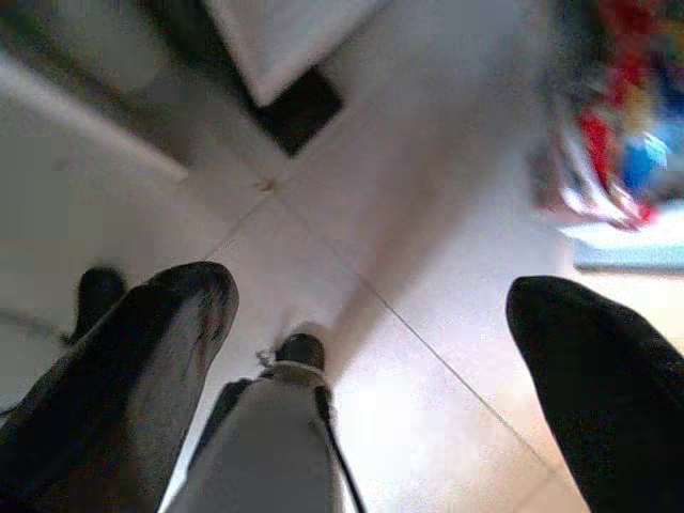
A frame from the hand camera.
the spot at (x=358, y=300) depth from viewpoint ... 24.8 inches
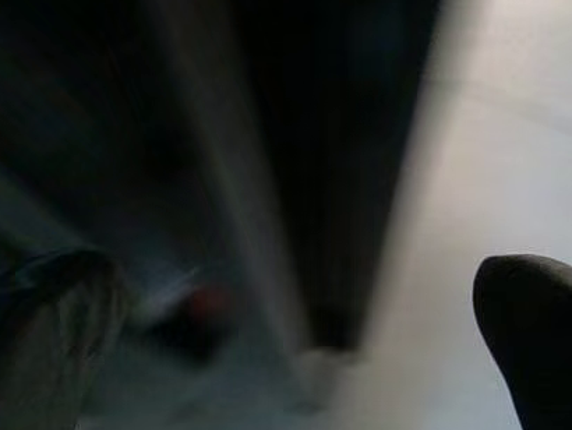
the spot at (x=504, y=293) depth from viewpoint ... 3.8 inches
